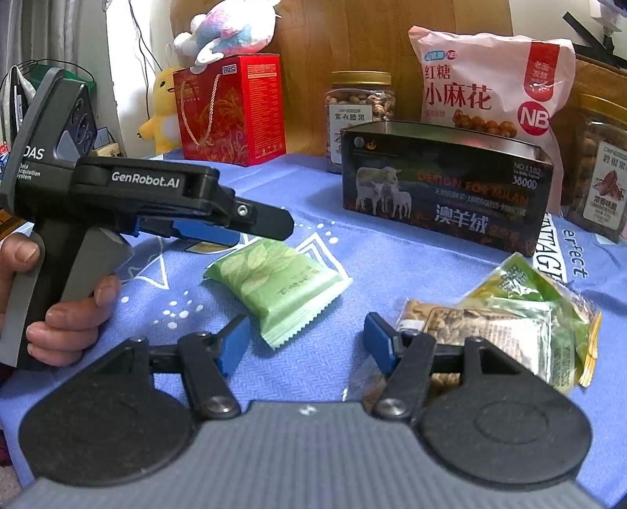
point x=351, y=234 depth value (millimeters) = 246
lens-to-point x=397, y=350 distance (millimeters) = 91
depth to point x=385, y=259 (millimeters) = 212
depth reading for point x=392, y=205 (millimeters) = 270
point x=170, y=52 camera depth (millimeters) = 611
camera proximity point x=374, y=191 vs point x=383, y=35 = point x=374, y=191
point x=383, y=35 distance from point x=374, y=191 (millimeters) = 299
